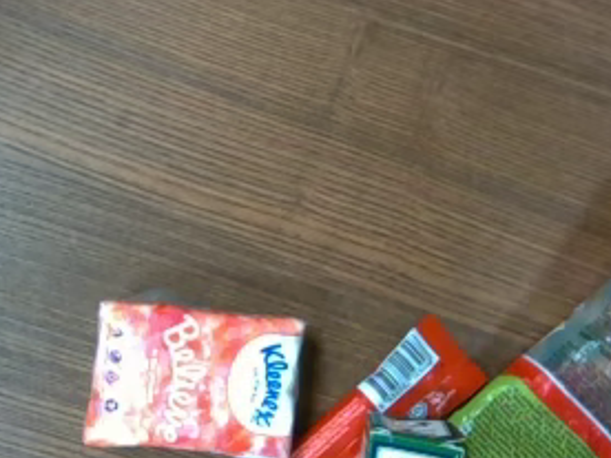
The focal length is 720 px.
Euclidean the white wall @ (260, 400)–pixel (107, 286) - White wall not found
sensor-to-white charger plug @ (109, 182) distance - Not in the image
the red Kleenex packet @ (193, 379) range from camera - 24 centimetres
